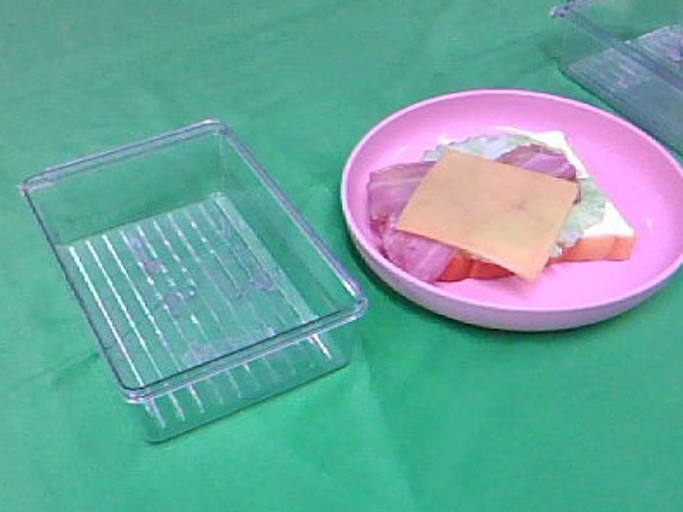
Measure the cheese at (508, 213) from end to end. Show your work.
Physical span ≈ 8.6 cm
Edges: (422, 180), (558, 233)
Span in the image = sqrt((558 - 422)^2 + (233 - 180)^2) = 146 px
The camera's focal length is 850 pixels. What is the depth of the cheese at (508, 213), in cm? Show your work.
Distance from the camera = focal length * physical span / span in the image = 850 * 8.6 / 146 = 50.1 cm
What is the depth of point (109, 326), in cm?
49.4
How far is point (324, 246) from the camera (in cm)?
46.3
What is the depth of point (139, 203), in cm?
55.0
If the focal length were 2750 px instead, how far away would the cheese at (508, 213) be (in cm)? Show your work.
Distance from the camera = focal length * physical span / span in the image = 2750 * 8.6 / 146 = 162.0 cm
